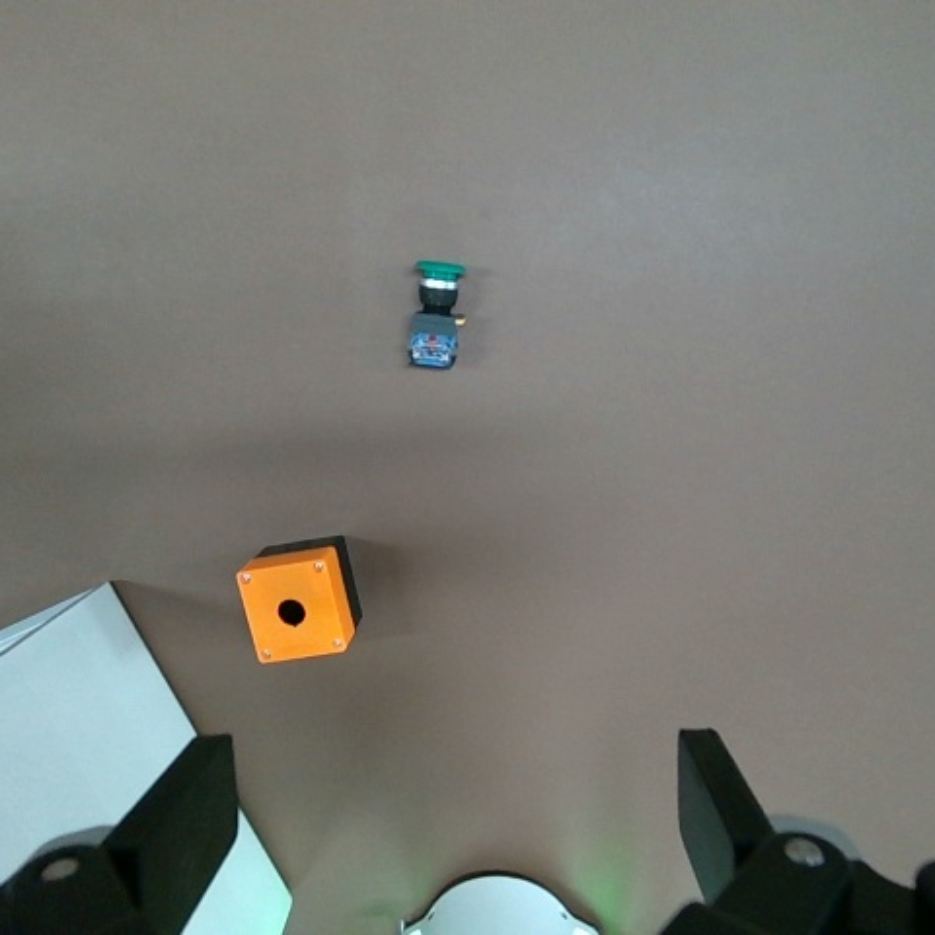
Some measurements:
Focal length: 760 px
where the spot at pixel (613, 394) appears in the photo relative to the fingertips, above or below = above
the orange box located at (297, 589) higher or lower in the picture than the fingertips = higher
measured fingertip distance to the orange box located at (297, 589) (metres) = 0.444
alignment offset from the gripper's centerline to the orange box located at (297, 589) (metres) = left: 0.147 / down: 0.080
